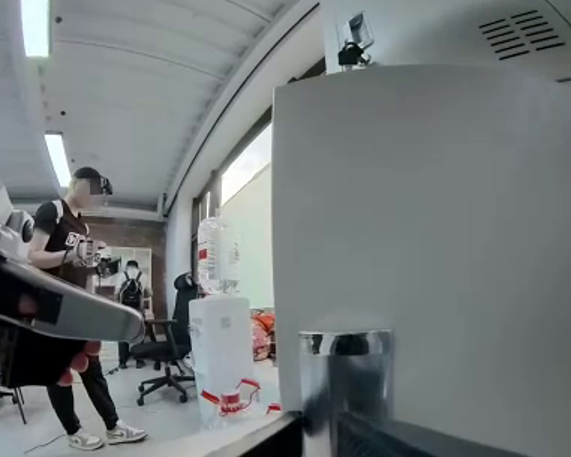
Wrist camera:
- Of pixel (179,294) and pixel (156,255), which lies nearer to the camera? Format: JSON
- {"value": "pixel (179,294)"}
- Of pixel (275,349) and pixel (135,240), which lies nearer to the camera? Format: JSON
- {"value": "pixel (275,349)"}
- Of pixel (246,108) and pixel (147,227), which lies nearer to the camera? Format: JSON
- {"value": "pixel (246,108)"}
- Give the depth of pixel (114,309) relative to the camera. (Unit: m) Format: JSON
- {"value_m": 0.14}
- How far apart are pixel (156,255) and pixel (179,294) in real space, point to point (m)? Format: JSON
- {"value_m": 2.15}
